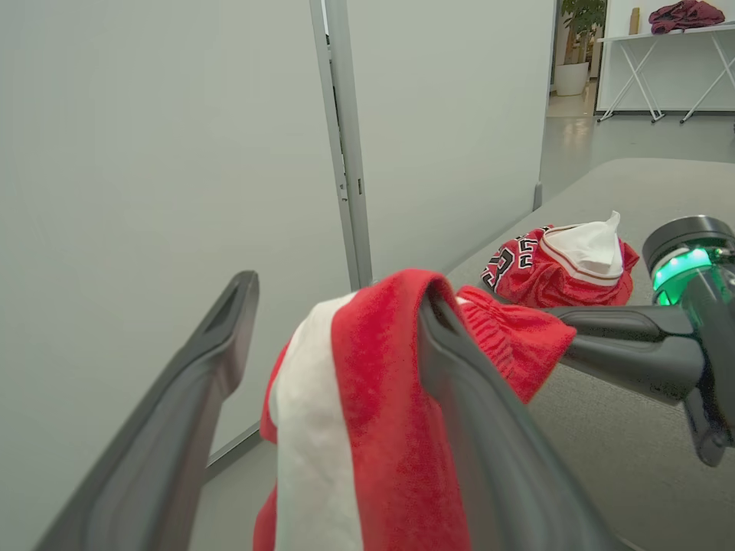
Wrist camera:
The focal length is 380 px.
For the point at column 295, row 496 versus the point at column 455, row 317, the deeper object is the point at column 295, row 496.
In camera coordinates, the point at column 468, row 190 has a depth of 115.4 cm.
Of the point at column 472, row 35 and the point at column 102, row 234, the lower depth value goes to the point at column 102, row 234.
